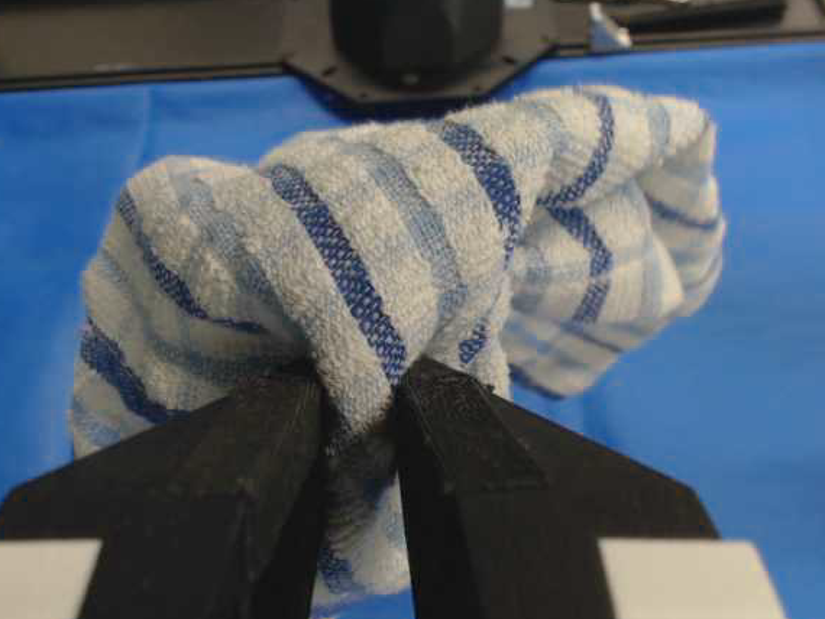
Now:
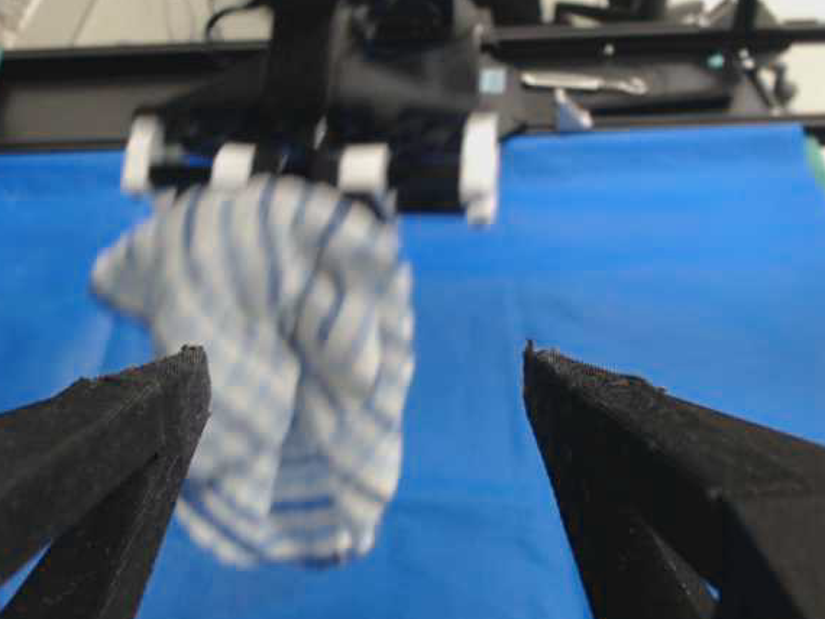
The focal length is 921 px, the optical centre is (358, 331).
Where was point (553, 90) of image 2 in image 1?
[588, 2]
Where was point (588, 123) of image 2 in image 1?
[626, 42]
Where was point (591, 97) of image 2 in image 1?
[627, 8]
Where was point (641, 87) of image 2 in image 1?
out of view
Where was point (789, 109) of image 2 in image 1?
out of view
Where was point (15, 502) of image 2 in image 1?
on the gripper
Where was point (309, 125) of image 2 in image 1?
moved
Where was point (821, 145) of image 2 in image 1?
out of view
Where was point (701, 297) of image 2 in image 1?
[755, 247]
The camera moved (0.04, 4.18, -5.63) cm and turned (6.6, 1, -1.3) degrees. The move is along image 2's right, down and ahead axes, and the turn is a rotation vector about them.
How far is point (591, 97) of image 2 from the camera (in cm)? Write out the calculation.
Match in image 1: (627, 8)
Lens distortion: small
With the camera's turn undone = (627, 8) rotated by (-6.6, -1, 1.3) degrees = (607, 130)
Disparity in y = 130 - 97 = 33 px
Pixels from centre = 130 - 331 = -201 px
Depth = (focal length × move down - pixels from centre × move ahead) / disparity = (921 × 4.18 - (-201) × (-5.63)) / 33 = (3849.78 - 1131.63) / 33 = 2718.15 / 33 = 82.4 cm
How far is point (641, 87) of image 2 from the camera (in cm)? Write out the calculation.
Match in image 1: out of view, so can't triangulate
Estimated depth ≈ 85.2 cm
